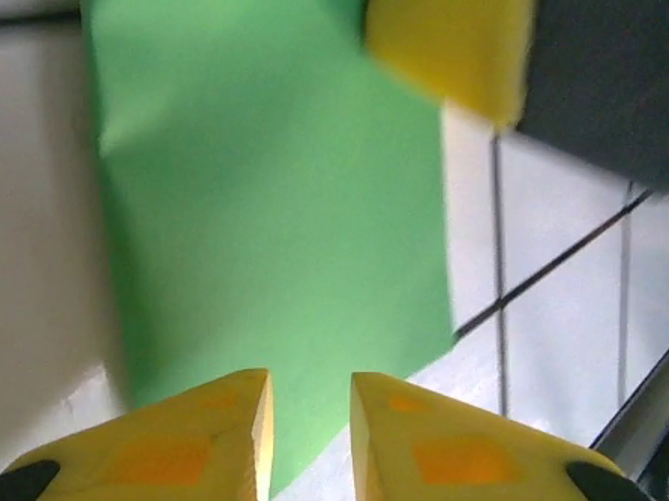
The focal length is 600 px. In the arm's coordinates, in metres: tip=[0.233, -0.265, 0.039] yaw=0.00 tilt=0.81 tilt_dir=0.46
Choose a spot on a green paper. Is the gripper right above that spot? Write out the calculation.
Green paper: at (270, 171)
Spot straight below the gripper: (202, 343)
Error right in the image ~ 0.017 m
Error up in the image ~ 0.032 m
Image right, in the arm's axes = (cos(yaw), sin(yaw)) = (cos(0.00), sin(0.00)) = (1.000, 0.000)
Image up, in the arm's axes = (-sin(yaw), cos(yaw)) = (0.000, 1.000)
Move = error right * image right + error up * image up = 0.017 * (1.000, 0.000) + 0.032 * (0.000, 1.000) = (0.017, 0.032) m
Goal = tip + move = (0.233, -0.265) + (0.017, 0.032) = (0.250, -0.233) m
Distance to move = sqrt(0.017**2 + 0.032**2) = 0.036 m
Lined up (within 0.02 m)? 0.036 >= 0.02, so no
